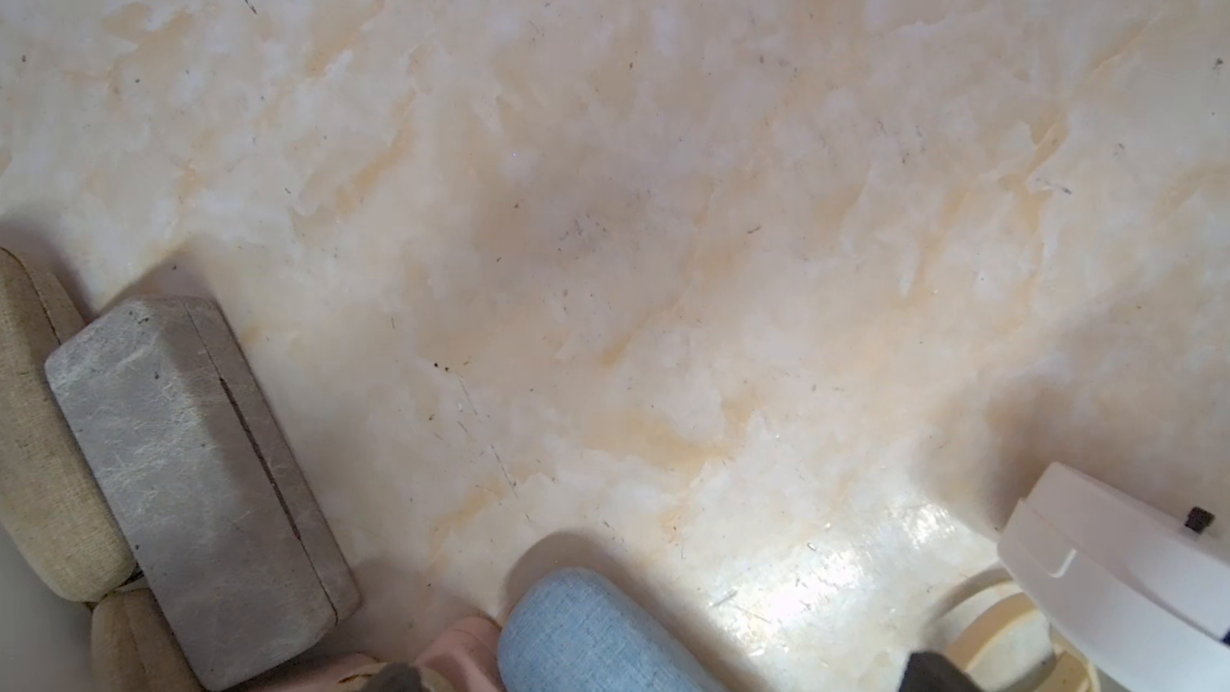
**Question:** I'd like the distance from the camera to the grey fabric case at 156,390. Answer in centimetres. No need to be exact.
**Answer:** Close to 24cm.

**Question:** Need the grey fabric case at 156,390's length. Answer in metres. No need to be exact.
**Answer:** Roughly 0.16m.

